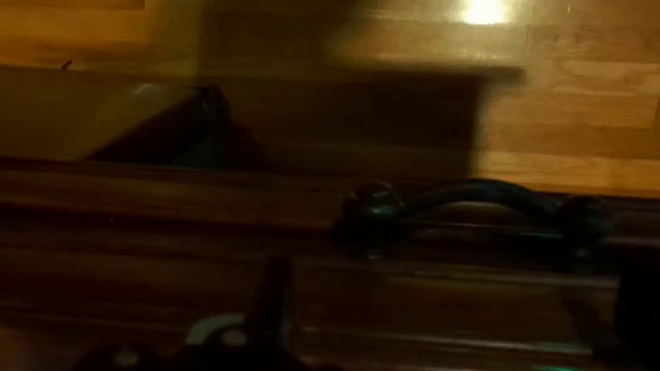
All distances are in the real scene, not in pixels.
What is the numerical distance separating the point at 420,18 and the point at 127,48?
478 mm

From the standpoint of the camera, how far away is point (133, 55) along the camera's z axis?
1.017 meters

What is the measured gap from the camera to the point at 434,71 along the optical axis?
97.2cm

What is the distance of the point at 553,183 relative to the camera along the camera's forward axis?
1001 mm

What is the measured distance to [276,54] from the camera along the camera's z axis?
991 mm

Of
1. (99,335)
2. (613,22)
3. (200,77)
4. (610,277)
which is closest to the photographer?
(99,335)

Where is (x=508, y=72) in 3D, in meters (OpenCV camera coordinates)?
(0.281, -0.178, 0.962)

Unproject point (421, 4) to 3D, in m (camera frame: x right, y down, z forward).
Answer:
(0.141, -0.278, 0.946)

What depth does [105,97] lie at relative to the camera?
0.813 meters

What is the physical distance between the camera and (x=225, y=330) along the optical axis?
115mm

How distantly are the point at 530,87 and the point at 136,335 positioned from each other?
2.963ft

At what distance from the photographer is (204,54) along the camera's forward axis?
100.3cm

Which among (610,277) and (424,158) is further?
(424,158)

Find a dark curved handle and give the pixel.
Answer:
(486,191)

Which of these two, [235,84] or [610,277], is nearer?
[610,277]

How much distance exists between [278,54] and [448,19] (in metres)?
0.273

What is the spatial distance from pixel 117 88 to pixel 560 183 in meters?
0.706

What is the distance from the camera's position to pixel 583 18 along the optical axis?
92.9cm
